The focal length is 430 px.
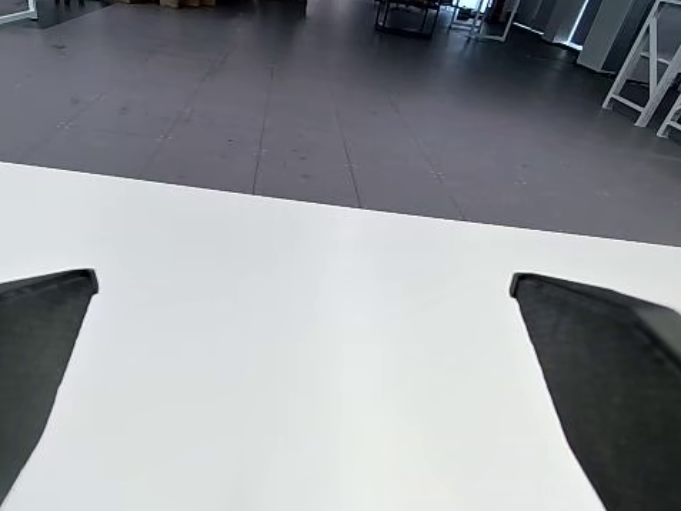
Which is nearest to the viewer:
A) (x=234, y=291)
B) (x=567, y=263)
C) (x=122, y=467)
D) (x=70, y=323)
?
(x=70, y=323)

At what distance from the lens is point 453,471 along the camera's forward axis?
0.229m

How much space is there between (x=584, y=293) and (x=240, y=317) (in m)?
0.237

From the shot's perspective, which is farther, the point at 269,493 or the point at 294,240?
the point at 294,240

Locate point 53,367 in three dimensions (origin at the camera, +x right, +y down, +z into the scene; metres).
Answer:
(-0.056, 0.022, 0.081)

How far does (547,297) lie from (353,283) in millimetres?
252

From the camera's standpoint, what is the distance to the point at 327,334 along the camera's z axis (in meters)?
0.290

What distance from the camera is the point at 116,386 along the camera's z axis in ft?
0.743

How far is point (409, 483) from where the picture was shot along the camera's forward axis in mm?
219

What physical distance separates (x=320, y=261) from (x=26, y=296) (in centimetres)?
28.3

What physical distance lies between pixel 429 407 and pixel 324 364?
0.216ft

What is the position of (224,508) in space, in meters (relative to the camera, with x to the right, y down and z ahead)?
(-0.052, 0.113, 0.191)

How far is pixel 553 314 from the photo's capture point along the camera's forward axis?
8.9 cm

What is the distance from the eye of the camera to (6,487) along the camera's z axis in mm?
67

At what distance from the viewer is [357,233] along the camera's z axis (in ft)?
1.310

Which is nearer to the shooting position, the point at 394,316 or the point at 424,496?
the point at 424,496

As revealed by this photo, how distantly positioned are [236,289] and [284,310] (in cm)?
4.0

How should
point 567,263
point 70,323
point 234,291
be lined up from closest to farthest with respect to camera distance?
point 70,323 → point 234,291 → point 567,263

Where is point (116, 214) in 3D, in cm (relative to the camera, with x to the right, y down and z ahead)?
(-18.6, -3.4, 34.7)

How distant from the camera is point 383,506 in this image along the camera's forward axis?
207 millimetres

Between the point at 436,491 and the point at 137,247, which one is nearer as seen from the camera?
the point at 436,491

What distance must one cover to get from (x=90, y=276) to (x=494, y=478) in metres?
0.222

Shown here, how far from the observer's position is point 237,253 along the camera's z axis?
340 millimetres
